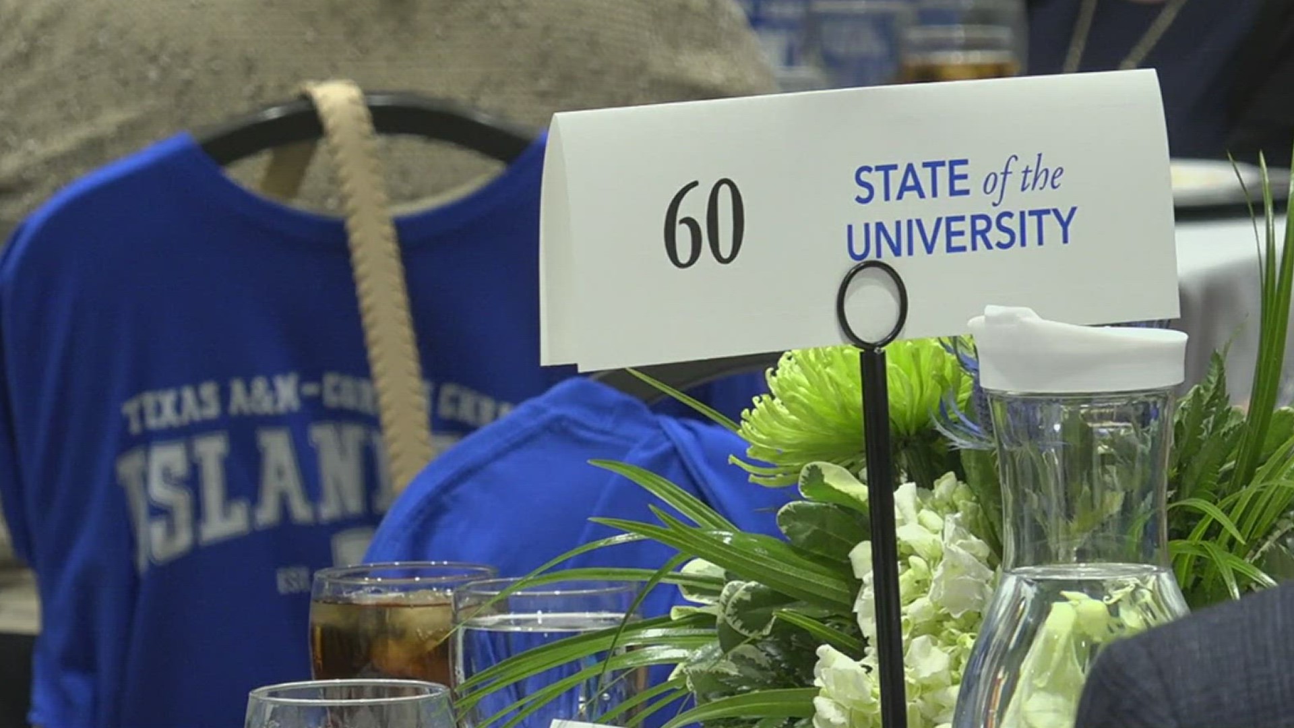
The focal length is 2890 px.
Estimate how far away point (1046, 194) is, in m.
1.21
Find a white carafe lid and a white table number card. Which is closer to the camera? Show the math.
White carafe lid: at (1073, 355), depth: about 104.6 cm
White table number card: at (852, 199), depth: about 119.8 cm
Depths: 104.6 < 119.8
Closer to the camera: white carafe lid
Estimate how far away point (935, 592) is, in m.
1.19
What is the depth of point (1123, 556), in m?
1.09
